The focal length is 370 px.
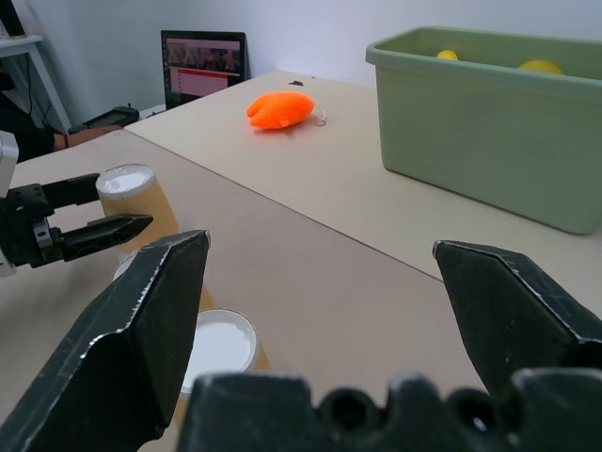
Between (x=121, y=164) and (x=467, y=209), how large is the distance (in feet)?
1.588

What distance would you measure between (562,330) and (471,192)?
37.7 centimetres

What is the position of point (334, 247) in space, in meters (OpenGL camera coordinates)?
(0.038, -0.023, -0.372)

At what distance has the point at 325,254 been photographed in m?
0.363

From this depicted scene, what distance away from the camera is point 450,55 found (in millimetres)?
455

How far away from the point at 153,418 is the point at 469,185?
0.402 m

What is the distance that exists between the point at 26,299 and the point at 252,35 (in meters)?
0.719

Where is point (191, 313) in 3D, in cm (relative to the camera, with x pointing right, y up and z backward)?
(-2.4, -2.1, -8.6)

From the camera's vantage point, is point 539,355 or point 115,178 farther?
point 115,178

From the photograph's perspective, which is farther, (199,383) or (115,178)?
(115,178)

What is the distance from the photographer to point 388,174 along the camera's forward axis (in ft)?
1.553

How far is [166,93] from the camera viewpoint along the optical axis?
1079 millimetres

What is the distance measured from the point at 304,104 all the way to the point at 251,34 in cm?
34.4

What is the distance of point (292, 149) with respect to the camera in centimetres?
55.2

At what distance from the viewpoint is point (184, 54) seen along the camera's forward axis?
0.968 metres

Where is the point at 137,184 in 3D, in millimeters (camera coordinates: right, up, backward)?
(-144, 37, -338)

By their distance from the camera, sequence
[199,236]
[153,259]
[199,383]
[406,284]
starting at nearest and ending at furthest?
[199,383] < [153,259] < [199,236] < [406,284]

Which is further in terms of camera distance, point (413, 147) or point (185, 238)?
point (413, 147)

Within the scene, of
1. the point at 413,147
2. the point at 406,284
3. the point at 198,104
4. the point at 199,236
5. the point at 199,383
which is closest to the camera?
the point at 199,383

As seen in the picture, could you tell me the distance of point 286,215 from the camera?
1.390ft

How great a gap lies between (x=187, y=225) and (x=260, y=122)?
0.794 feet

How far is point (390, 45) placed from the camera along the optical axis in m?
0.456

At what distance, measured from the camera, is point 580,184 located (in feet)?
1.060
